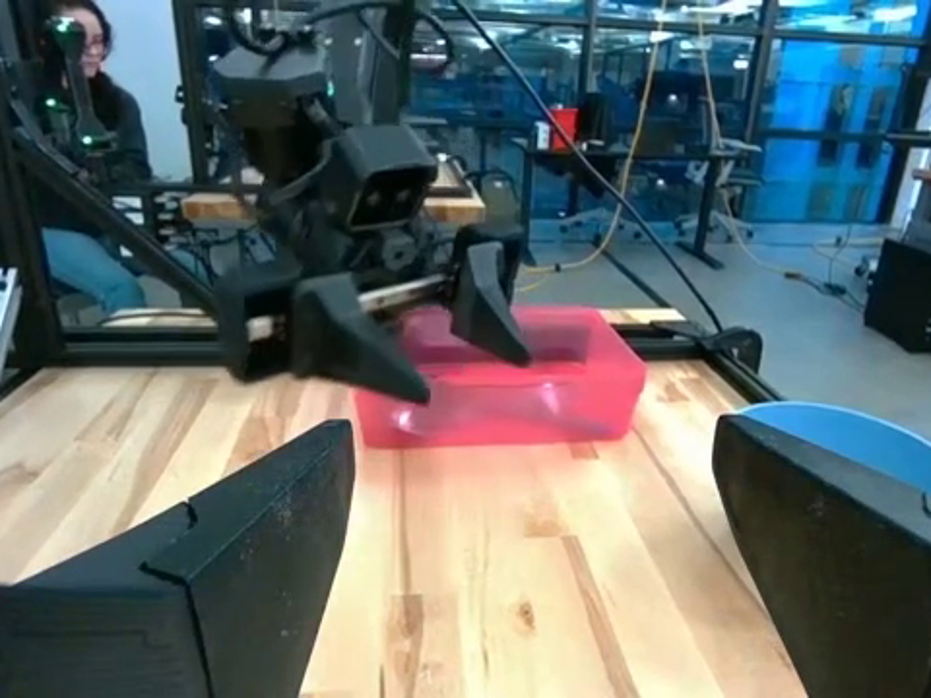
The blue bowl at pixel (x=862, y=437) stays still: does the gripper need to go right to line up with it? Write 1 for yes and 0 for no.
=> 1
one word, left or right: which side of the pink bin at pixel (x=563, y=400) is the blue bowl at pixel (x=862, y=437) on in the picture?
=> right
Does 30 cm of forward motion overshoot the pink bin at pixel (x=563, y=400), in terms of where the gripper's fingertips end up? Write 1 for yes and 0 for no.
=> 0
